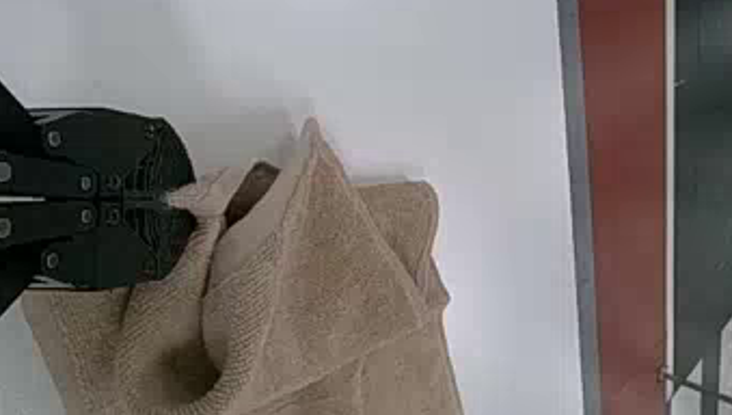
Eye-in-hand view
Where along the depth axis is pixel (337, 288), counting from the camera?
12.4 in

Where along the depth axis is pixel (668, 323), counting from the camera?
117.6 in

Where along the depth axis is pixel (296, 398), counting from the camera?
12.8 in

